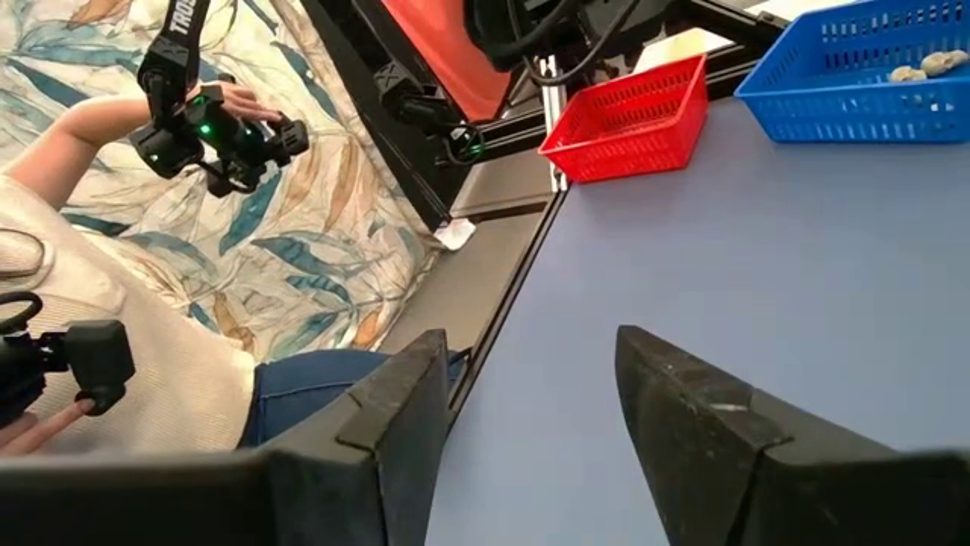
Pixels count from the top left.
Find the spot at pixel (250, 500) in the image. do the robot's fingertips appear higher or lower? higher
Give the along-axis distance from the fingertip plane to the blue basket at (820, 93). 27cm
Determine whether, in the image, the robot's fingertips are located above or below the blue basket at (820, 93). below
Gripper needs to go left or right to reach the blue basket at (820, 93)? right
